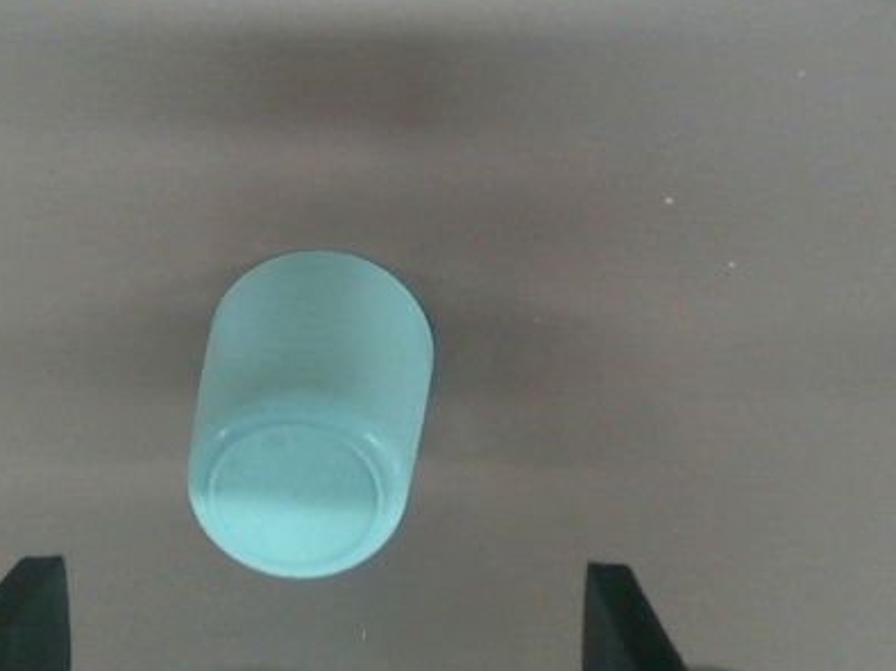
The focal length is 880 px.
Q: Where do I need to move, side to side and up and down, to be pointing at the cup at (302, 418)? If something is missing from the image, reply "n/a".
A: Translate 11 millimetres to the left and 16 millimetres up.
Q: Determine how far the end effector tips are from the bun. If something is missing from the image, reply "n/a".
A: n/a
